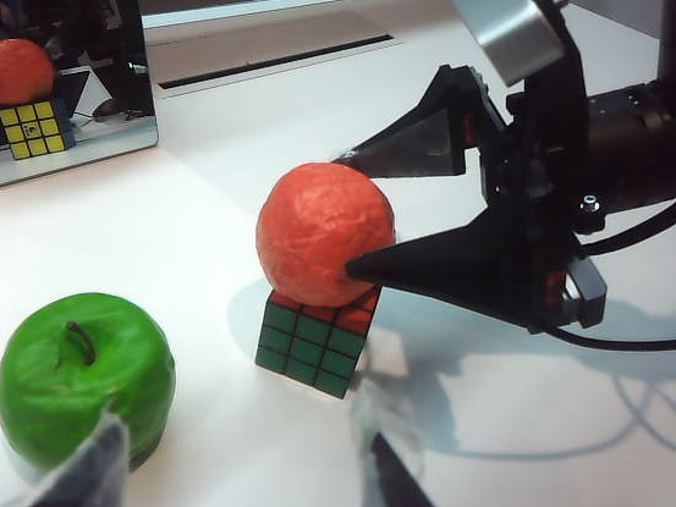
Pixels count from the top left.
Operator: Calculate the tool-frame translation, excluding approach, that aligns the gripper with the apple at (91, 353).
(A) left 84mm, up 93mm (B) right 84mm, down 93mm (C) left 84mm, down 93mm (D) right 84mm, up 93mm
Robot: C
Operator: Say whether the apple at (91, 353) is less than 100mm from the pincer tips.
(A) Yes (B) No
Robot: B
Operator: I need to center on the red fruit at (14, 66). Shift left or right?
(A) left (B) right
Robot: A
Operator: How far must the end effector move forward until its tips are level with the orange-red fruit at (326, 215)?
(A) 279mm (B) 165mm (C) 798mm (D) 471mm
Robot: B
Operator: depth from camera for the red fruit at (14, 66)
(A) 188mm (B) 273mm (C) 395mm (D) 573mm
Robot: C
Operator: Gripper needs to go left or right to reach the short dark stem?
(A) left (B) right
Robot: A
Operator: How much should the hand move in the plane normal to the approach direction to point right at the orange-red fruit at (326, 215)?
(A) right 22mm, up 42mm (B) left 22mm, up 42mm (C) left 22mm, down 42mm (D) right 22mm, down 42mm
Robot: D
